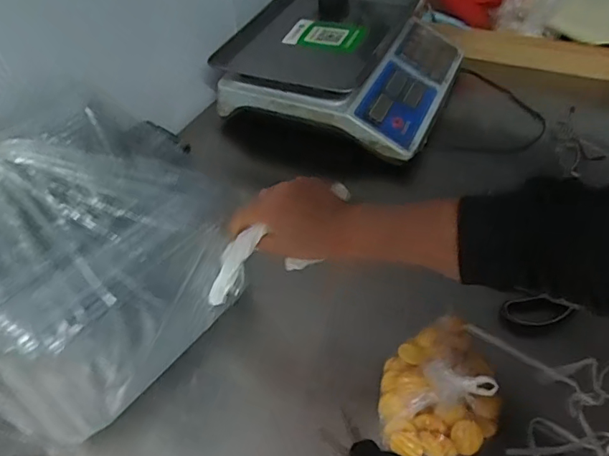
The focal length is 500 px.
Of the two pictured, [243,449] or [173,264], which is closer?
[173,264]

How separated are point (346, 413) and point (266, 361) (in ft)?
0.46

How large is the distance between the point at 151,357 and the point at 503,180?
1.798ft

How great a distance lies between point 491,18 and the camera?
85.6cm

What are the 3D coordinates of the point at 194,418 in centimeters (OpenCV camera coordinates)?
(-10.8, 18.7, 49.7)

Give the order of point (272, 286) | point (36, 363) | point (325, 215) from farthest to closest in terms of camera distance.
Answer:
point (272, 286)
point (325, 215)
point (36, 363)

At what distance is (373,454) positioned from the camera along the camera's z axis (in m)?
0.45

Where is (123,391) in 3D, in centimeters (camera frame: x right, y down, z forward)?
(-15.8, 14.2, 44.1)

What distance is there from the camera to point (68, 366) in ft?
1.24

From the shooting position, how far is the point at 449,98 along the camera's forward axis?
2.800 feet

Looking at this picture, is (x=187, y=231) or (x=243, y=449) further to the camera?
(x=243, y=449)

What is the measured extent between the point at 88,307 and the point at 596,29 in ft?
3.33

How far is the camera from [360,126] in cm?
67.8

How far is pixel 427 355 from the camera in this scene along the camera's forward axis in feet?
1.63

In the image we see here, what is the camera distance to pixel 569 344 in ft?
1.72

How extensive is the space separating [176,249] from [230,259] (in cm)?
5.7

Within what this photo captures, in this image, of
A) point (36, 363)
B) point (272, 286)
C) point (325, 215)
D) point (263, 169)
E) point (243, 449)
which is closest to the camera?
point (36, 363)

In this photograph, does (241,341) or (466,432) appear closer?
(466,432)

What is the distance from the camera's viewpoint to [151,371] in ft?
1.51

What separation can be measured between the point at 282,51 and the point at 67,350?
0.57 meters

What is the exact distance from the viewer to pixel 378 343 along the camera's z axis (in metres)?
0.59

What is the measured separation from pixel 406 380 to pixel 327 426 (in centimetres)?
8.6

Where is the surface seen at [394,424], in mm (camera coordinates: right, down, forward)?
(80, 175, 450)
